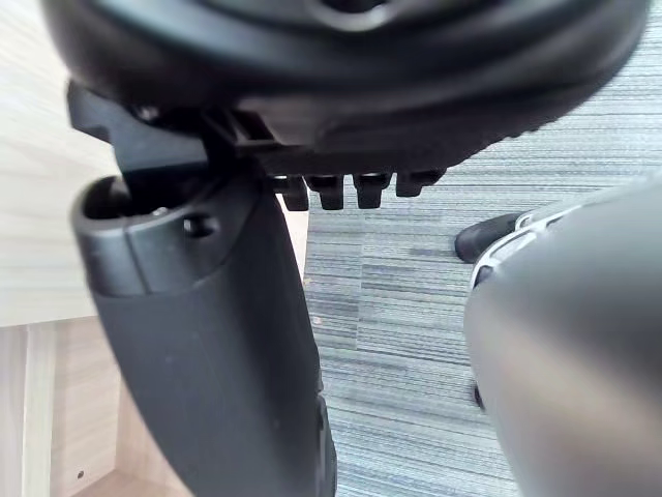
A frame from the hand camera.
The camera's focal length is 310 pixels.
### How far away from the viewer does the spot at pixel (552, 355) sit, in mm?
139 millimeters.

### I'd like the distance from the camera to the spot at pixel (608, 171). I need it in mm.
509 millimeters.

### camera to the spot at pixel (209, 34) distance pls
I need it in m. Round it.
0.04 meters.

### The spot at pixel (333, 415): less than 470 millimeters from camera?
Nope.

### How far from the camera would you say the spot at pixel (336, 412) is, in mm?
598 millimeters.

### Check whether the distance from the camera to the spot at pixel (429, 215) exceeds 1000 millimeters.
Nope.

